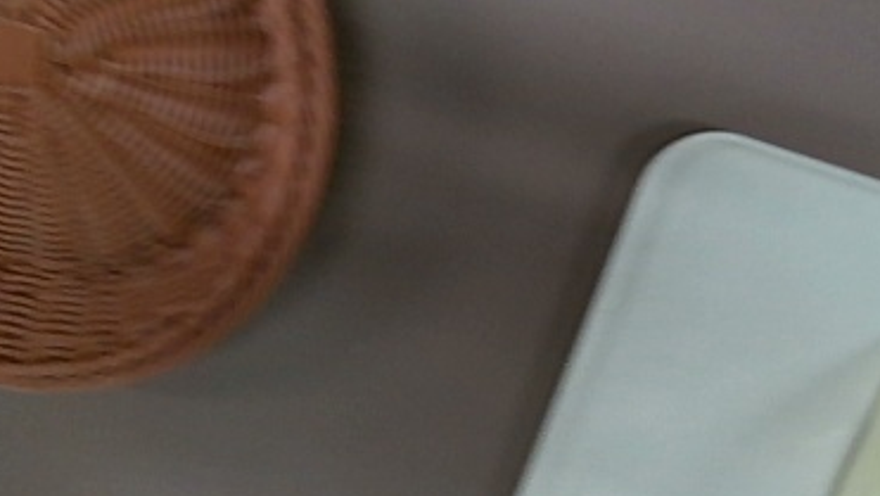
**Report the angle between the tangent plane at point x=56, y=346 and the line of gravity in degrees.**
34

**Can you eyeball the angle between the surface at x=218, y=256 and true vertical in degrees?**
29

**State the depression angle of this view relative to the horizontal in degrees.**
68

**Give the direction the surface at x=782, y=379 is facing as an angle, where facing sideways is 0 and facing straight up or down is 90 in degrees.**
90

